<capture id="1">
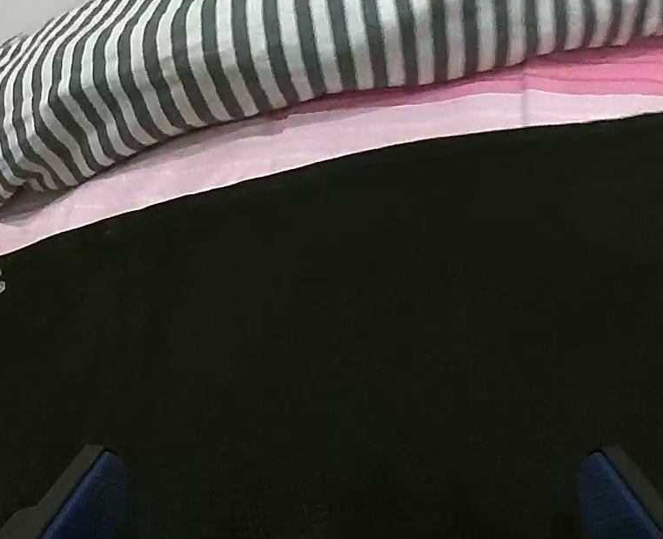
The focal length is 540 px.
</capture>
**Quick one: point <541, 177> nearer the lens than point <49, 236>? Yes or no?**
Yes

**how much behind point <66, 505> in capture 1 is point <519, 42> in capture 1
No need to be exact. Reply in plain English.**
How much farther point <519, 42> in capture 1 is than point <66, 505> in capture 1 from the camera: 0.19 m.

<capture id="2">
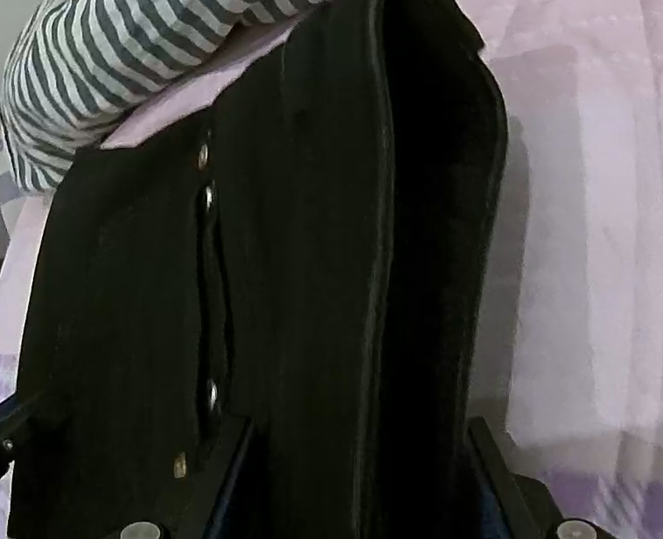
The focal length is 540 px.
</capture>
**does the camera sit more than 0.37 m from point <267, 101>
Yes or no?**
No

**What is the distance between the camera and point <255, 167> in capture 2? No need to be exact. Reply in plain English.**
The camera is separated from point <255, 167> in capture 2 by 0.16 m.

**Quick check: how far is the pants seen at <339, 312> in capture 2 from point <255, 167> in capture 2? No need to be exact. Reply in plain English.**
The estimated distance from point <255, 167> in capture 2 to the pants seen at <339, 312> in capture 2 is 0.06 m.

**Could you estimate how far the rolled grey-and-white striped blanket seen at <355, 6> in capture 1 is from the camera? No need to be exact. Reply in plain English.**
The depth of the rolled grey-and-white striped blanket seen at <355, 6> in capture 1 is 0.27 m.

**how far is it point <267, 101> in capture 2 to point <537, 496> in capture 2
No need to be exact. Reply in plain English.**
Taking depth into account, point <267, 101> in capture 2 and point <537, 496> in capture 2 are 0.13 m apart.

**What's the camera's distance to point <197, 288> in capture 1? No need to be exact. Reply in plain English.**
The distance between the lens and point <197, 288> in capture 1 is 0.26 m.

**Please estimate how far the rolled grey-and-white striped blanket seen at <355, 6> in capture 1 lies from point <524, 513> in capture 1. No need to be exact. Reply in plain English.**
The distance of the rolled grey-and-white striped blanket seen at <355, 6> in capture 1 from point <524, 513> in capture 1 is about 0.25 m.

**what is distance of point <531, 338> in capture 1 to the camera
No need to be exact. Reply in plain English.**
Along the camera's viewing axis, point <531, 338> in capture 1 is 0.19 m out.

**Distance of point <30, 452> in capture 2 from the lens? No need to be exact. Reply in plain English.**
Along the camera's viewing axis, point <30, 452> in capture 2 is 0.23 m out.

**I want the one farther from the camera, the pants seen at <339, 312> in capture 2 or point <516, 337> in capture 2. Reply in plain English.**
Between the pants seen at <339, 312> in capture 2 and point <516, 337> in capture 2, the more distant from the lens is point <516, 337> in capture 2.

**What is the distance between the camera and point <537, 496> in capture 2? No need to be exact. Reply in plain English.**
The distance between the camera and point <537, 496> in capture 2 comes out to 0.09 m.

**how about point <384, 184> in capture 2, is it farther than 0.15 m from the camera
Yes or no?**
No

